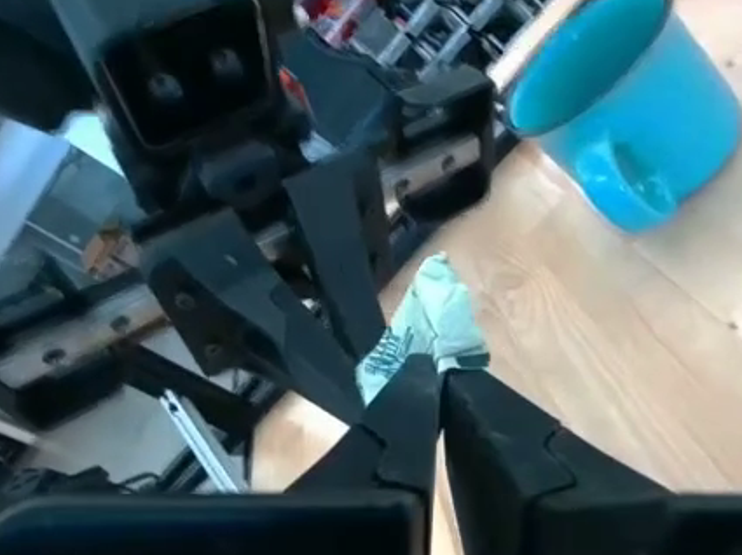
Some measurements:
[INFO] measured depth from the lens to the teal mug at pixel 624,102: 28.4 cm
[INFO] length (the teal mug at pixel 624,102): 13.4 cm
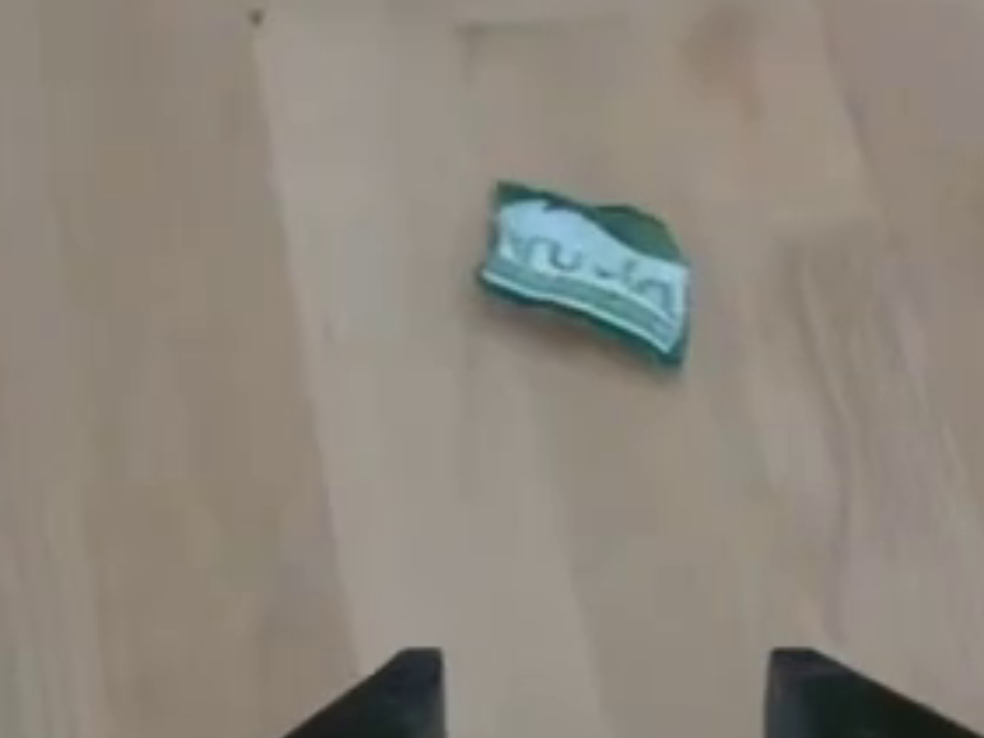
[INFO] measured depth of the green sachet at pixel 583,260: 24.5 cm
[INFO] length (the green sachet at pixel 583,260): 4.6 cm
